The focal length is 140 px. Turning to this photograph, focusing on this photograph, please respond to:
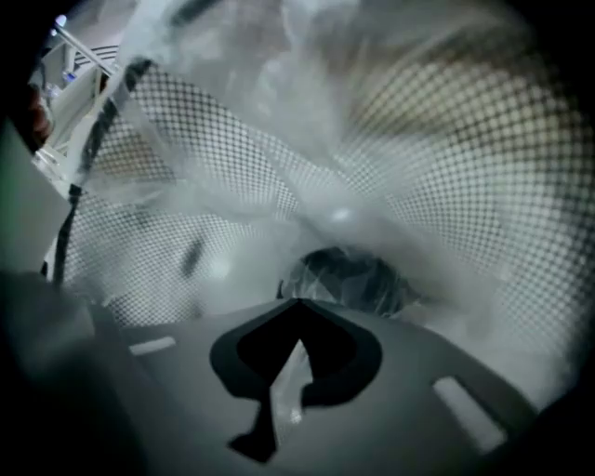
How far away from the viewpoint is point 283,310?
0.09m

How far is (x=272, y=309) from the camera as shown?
90 millimetres
